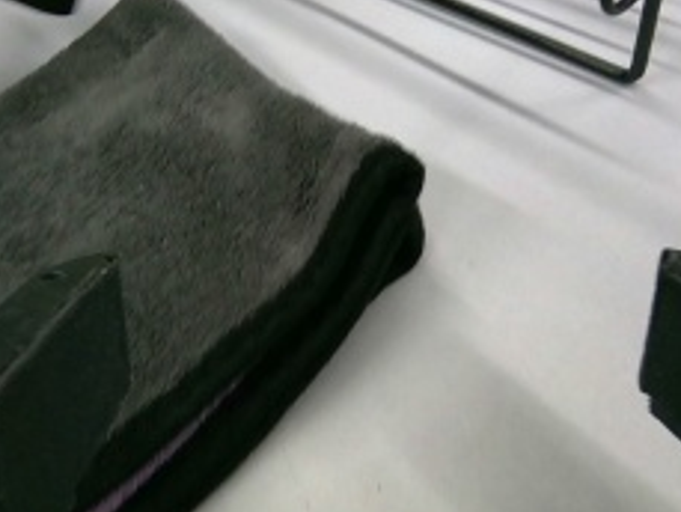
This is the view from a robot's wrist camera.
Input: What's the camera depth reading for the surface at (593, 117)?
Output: Roughly 19.0cm.
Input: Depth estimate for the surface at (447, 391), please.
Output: Roughly 15.0cm.
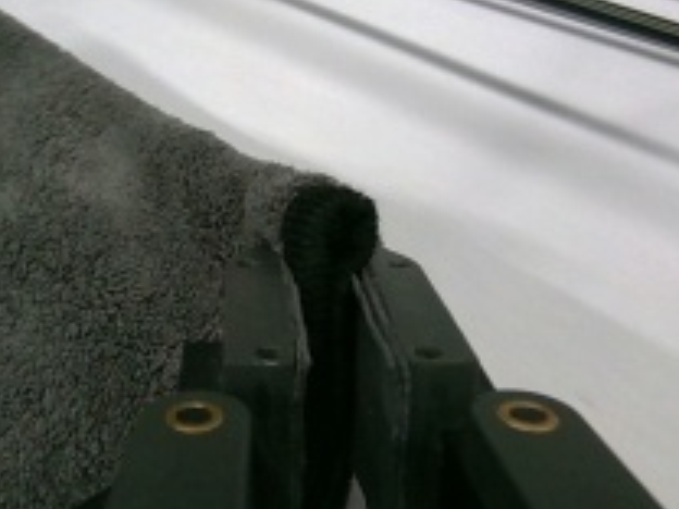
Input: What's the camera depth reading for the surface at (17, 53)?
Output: Roughly 15.7cm.
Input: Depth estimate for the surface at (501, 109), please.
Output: Roughly 15.7cm.
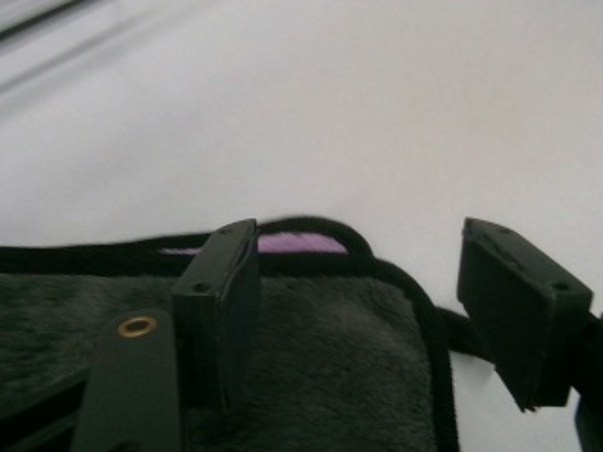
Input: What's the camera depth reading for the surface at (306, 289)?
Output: Roughly 14.3cm.
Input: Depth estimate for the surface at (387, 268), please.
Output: Roughly 15.2cm.
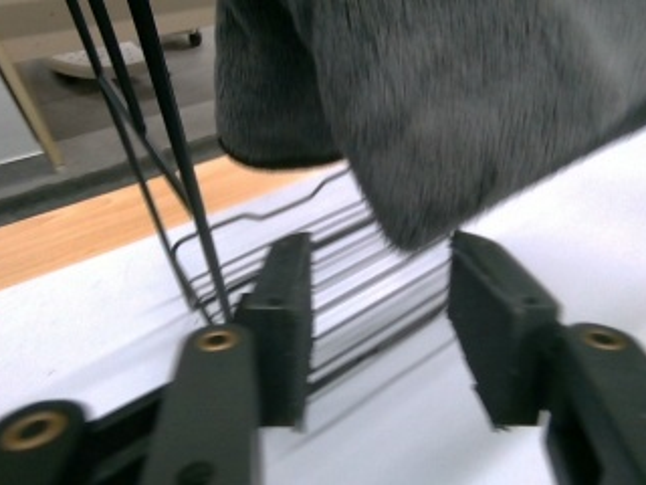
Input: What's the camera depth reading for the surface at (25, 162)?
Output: Roughly 126.9cm.
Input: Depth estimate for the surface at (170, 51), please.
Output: Roughly 185.1cm.
